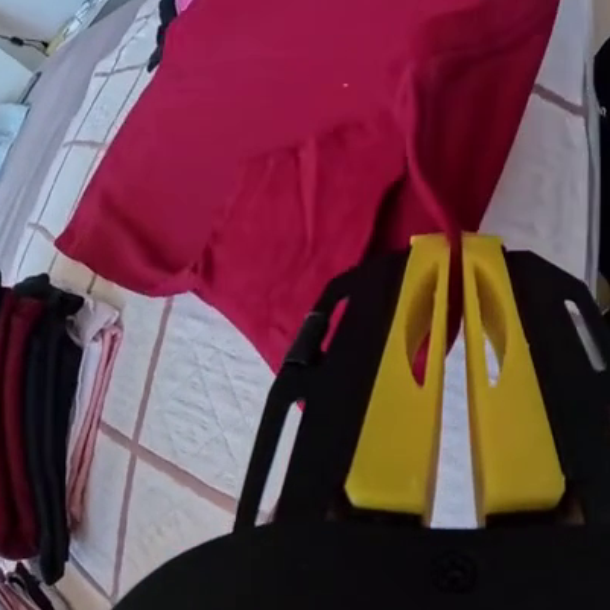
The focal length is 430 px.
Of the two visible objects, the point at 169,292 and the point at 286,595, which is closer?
the point at 286,595

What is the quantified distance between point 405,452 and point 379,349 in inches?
0.96

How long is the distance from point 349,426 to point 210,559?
33 millimetres

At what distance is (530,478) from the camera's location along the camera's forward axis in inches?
2.37

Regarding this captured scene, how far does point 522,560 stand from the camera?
47mm

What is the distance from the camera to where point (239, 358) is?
1.203 feet

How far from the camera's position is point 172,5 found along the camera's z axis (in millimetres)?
729

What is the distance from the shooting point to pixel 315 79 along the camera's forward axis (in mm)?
399

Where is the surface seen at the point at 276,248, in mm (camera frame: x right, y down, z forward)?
(-25, -46, 360)

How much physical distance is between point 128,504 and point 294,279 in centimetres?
30.0

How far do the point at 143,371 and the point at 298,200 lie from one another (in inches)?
9.69

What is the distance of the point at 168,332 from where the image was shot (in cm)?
43.8

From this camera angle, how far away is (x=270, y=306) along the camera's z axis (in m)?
0.346

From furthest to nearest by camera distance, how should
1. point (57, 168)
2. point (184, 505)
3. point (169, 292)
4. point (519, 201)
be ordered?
point (57, 168) > point (169, 292) > point (184, 505) > point (519, 201)

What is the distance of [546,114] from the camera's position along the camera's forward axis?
11.46 inches

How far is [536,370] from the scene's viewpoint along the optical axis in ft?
0.244

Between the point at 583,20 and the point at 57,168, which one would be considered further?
the point at 57,168

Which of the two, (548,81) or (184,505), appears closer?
(548,81)

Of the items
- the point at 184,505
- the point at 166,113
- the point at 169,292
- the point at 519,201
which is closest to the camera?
the point at 519,201

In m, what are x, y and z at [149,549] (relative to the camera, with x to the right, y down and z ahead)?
(-0.165, 0.237, 0.383)

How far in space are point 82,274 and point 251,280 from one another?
1.224ft

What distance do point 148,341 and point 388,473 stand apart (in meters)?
0.428

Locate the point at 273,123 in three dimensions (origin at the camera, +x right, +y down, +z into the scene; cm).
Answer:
(-4.0, -18.2, 41.9)
